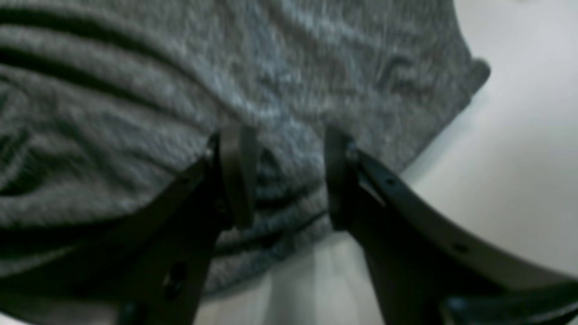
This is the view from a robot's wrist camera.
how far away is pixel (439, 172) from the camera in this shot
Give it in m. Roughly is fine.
Roughly 0.14 metres.

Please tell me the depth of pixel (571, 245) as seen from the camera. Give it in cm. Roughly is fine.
Roughly 15 centimetres.

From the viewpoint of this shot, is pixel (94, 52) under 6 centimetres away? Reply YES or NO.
NO.

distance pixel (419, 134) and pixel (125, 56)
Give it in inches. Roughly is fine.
Roughly 6 inches.

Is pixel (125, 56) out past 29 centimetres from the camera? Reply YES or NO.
NO.

